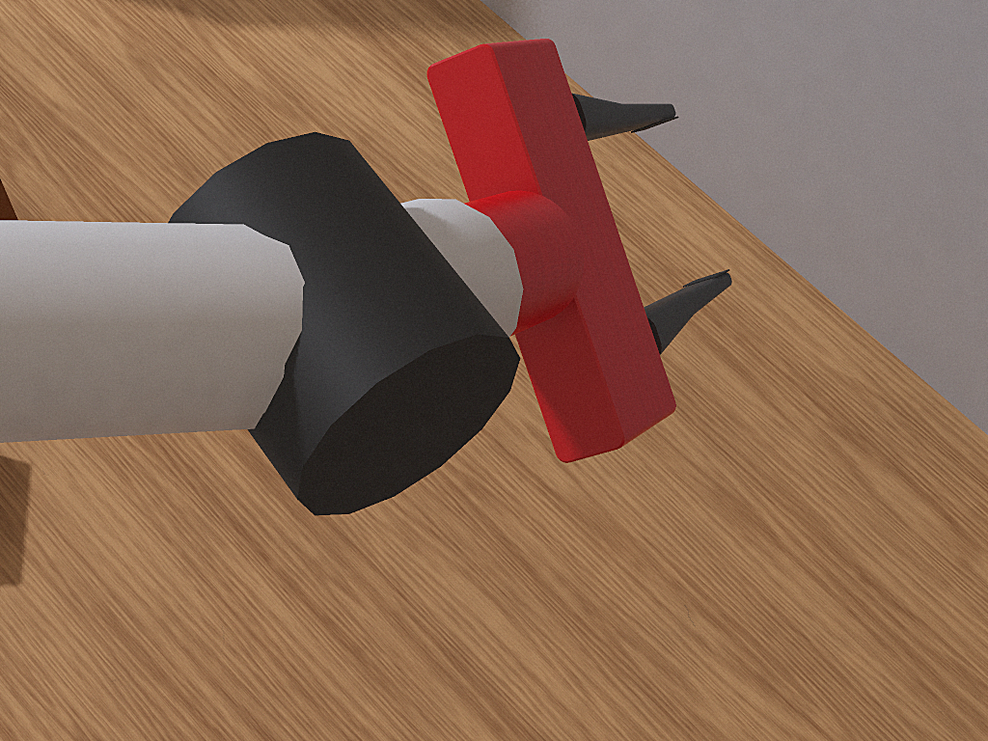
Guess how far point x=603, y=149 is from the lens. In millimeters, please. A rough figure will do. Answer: around 1133 mm
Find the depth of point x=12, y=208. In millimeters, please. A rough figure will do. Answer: around 1047 mm
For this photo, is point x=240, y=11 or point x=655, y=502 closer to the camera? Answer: point x=655, y=502
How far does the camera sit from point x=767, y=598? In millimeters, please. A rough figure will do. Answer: around 995 mm
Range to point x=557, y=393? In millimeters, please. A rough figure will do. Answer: around 648 mm
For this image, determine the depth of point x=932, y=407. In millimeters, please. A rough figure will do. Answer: around 1048 mm
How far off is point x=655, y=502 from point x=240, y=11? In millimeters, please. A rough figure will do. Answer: around 424 mm
